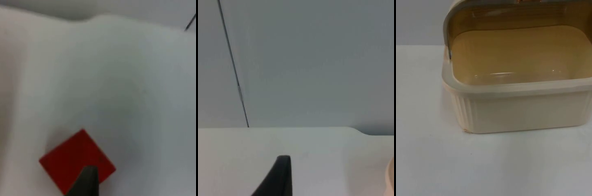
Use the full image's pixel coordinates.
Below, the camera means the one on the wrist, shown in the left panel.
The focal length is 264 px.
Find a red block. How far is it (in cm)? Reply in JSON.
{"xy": [77, 160], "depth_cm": 23.1}
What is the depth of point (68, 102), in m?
0.304
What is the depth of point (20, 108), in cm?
29.2
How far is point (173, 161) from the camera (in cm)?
29.6
